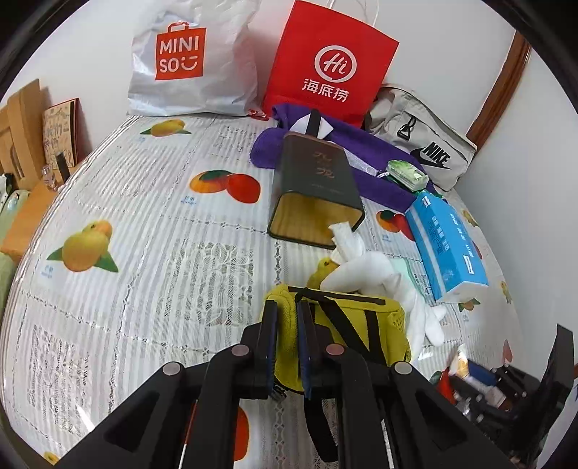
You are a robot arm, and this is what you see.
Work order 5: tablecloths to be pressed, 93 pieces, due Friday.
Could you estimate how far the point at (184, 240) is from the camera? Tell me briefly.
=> About 18.8 cm.
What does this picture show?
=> A black gripper reaches over a table covered with a fruit-print cloth, holding various items such as crumpled fabrics, boxes and shopping bags.
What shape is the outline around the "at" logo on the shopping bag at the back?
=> The outline is a circle.
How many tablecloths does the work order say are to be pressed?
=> 93 pieces
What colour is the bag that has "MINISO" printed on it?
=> The bag is red.
